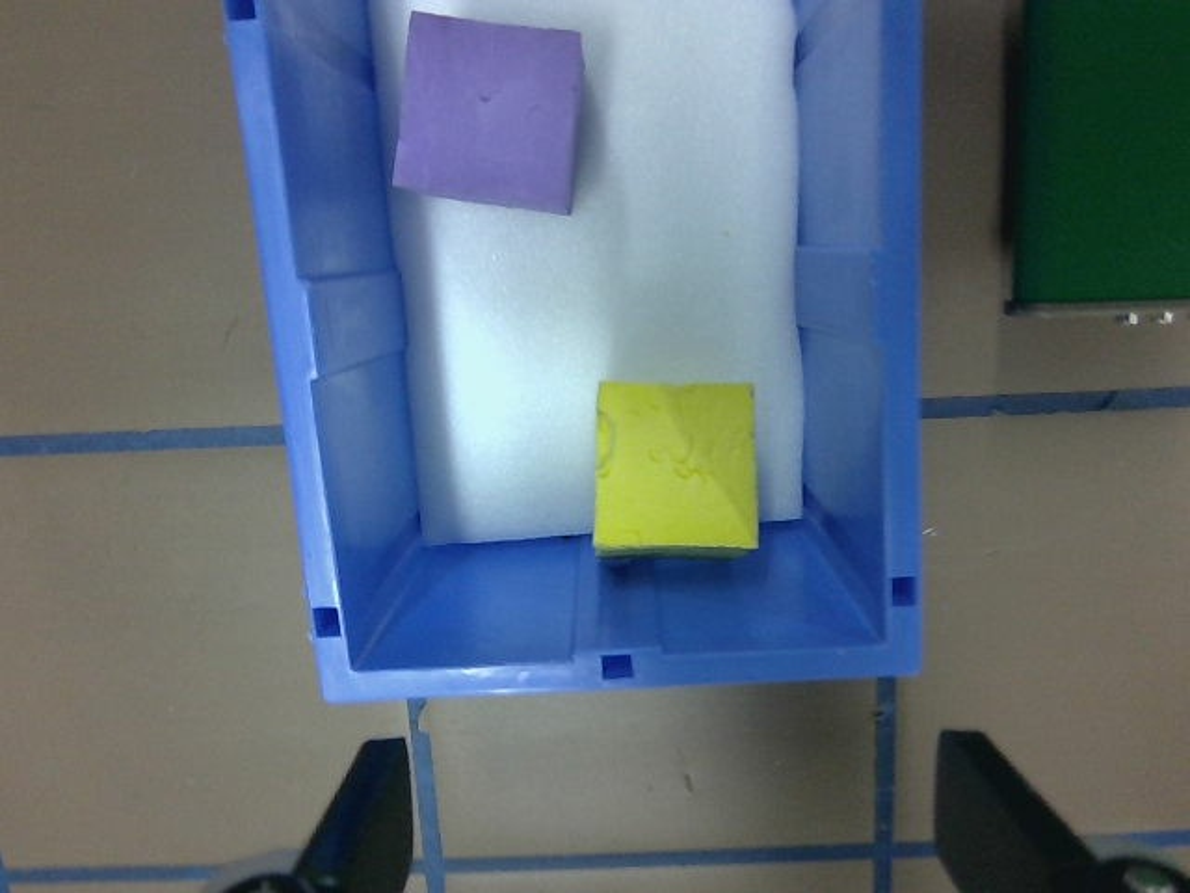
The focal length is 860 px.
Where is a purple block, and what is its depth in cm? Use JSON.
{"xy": [488, 112], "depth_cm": 29.7}
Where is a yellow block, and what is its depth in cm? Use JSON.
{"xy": [674, 467], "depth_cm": 31.5}
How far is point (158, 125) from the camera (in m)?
0.390
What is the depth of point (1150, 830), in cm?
45.2
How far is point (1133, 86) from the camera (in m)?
0.313
